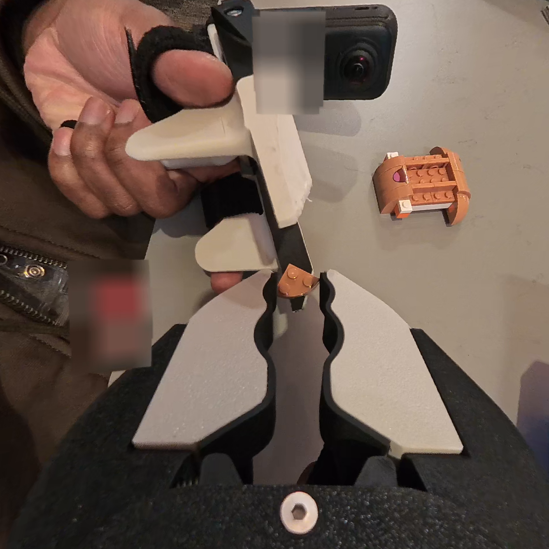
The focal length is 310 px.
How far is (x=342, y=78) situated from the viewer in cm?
20.0

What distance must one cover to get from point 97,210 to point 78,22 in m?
0.084

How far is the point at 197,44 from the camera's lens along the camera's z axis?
0.453ft

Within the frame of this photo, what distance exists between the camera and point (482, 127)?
258 mm

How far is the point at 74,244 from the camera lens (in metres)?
0.206

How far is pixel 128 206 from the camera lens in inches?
7.07

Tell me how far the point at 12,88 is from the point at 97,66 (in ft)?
0.201

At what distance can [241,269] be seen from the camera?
0.559ft

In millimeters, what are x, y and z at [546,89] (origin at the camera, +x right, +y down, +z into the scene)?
(244, -163, 272)

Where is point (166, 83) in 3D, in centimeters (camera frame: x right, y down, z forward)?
(-4.0, -7.3, 13.0)

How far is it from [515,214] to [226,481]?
0.273 meters

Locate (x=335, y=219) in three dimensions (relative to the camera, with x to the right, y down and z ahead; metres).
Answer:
(0.045, -0.039, 0.229)

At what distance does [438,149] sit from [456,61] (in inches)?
4.68

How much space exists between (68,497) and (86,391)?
164 mm

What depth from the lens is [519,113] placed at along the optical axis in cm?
26.3

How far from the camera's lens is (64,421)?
0.619ft

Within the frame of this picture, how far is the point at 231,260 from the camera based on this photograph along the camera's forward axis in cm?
17.4

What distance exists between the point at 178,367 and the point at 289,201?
57 millimetres
